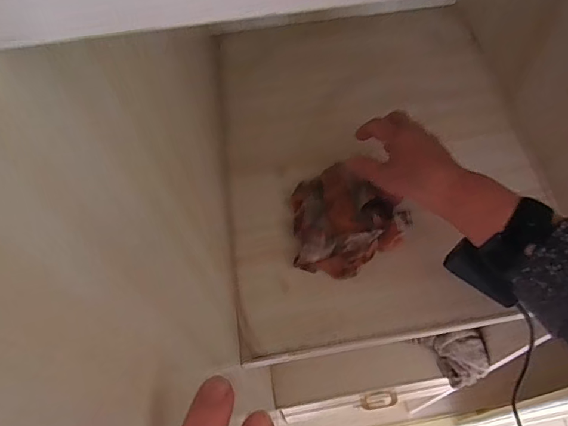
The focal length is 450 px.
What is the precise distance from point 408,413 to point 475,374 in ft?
3.074

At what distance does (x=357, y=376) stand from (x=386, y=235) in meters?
0.476

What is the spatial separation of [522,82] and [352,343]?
40.9cm

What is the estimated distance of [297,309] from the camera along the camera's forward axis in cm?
47.7

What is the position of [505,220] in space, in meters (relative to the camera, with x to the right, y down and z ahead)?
(0.178, 0.006, 0.347)

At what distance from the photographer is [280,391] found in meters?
0.837

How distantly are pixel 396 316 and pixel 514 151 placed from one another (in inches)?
11.36

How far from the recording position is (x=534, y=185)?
1.779 ft

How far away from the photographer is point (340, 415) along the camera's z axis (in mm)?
1577

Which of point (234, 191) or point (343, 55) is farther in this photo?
point (343, 55)

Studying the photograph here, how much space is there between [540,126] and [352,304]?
35.0 cm

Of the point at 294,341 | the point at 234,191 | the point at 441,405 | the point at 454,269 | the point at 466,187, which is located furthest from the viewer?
the point at 441,405

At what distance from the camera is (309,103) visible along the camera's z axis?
2.157ft

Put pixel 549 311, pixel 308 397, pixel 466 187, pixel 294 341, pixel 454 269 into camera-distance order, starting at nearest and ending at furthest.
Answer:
pixel 549 311 < pixel 466 187 < pixel 454 269 < pixel 294 341 < pixel 308 397

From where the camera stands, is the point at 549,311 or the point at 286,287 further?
the point at 286,287

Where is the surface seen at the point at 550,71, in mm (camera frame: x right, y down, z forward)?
(329, -175, 528)

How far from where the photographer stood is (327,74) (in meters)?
0.677

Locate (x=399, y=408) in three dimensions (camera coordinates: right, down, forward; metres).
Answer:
(0.430, 0.727, 1.637)

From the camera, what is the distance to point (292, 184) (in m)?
0.561

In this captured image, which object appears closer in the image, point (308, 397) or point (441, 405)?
point (308, 397)

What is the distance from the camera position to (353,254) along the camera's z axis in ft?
1.561

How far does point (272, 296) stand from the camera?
484mm

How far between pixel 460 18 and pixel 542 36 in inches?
6.84
